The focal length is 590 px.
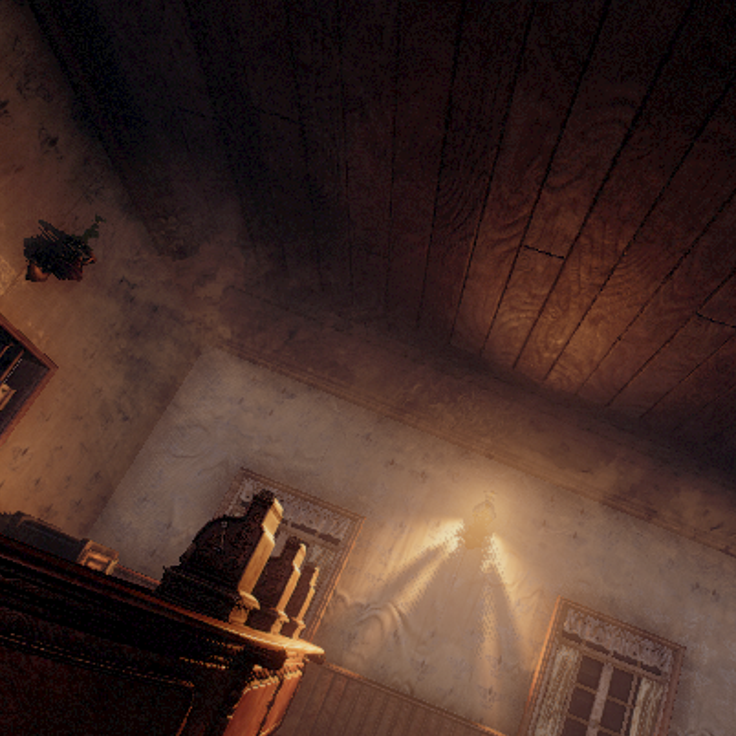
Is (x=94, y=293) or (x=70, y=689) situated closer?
(x=70, y=689)

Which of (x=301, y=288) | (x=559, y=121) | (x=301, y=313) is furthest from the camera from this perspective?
(x=301, y=313)

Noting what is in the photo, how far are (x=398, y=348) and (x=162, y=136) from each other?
269 cm

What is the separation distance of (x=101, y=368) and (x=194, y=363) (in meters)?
1.75

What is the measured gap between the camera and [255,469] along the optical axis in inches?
279

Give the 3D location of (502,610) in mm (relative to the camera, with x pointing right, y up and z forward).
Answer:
(1544, -2784, 6268)

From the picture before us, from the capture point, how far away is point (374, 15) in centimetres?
332

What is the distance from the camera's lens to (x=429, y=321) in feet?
18.0

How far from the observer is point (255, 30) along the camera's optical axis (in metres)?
3.77

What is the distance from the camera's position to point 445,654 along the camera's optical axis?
6069 millimetres

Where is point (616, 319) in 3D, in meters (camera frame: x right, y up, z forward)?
(1.90, 0.36, 4.31)

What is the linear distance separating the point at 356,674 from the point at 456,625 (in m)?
1.21

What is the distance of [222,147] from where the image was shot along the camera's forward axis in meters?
4.79

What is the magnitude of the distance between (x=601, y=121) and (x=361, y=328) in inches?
134

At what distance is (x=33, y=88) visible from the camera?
4.39 m

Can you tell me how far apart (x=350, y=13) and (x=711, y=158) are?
6.67 feet

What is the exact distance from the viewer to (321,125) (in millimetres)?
4131

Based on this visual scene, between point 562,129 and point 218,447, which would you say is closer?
point 562,129

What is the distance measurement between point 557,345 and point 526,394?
103 centimetres

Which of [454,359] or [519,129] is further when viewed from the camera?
[454,359]

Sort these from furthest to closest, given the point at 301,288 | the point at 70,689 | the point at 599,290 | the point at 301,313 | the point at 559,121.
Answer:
the point at 301,313 → the point at 301,288 → the point at 599,290 → the point at 559,121 → the point at 70,689

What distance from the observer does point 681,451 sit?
5.41m

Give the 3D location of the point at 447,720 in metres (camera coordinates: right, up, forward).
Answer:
(0.84, -3.74, 5.73)
